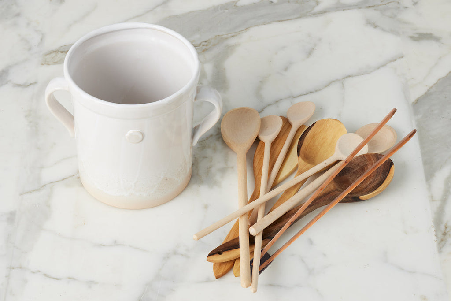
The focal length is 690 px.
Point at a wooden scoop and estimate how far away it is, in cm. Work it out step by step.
Position in the image: (323, 199)
Opposite edges: (208, 260), (392, 163)
Size in the image = √((392 - 208)² + (260 - 163)²) = 208 px
Real size ≈ 28.9 cm
Distance = focal length · real size / size in the image = 690 · 28.9 / 208 = 95.9 cm
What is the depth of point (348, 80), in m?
1.152
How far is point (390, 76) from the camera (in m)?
1.158
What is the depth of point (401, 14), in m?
1.269
